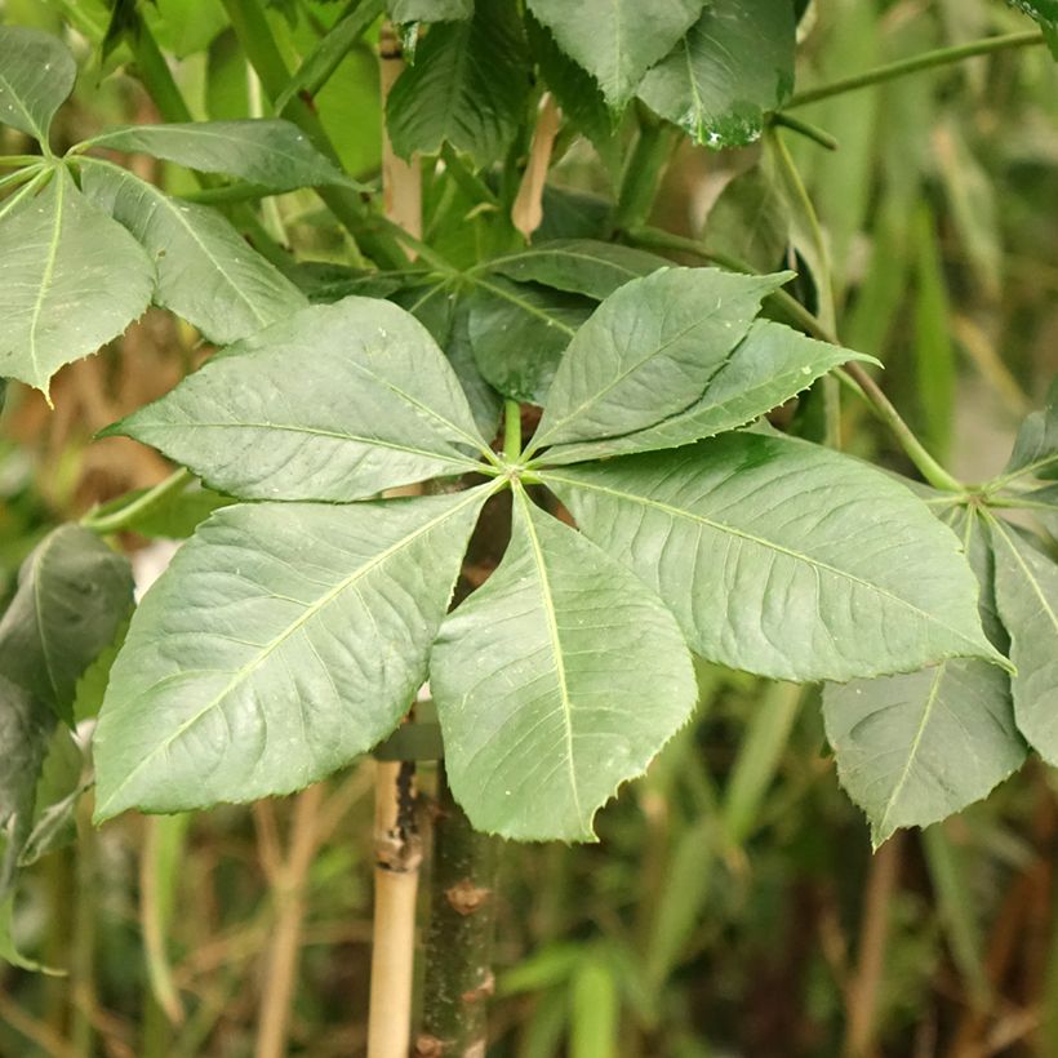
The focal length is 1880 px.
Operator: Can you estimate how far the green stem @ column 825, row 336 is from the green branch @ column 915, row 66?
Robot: 104 mm
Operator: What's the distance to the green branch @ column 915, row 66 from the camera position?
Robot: 626 mm
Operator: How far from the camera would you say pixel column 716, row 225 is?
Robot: 655 mm
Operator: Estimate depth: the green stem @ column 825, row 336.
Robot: 596 mm
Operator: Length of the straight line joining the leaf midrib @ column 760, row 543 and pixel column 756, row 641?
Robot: 27 mm
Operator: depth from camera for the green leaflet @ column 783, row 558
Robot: 473 mm
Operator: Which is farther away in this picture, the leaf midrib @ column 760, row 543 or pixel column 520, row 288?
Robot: Pixel column 520, row 288
